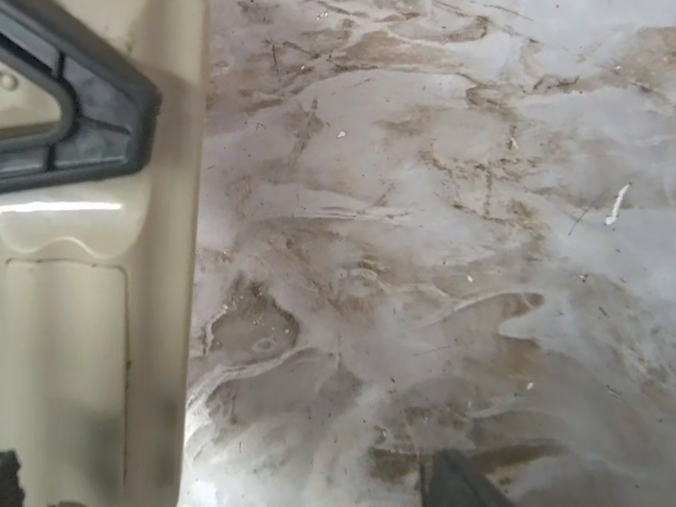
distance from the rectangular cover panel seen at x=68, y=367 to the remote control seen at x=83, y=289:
2 centimetres
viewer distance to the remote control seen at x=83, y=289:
10 centimetres
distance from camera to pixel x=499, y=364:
22 centimetres
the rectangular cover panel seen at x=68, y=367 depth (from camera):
10 centimetres
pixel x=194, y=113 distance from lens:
9 centimetres
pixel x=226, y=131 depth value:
23 centimetres
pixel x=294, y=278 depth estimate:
22 centimetres
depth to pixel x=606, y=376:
22 centimetres
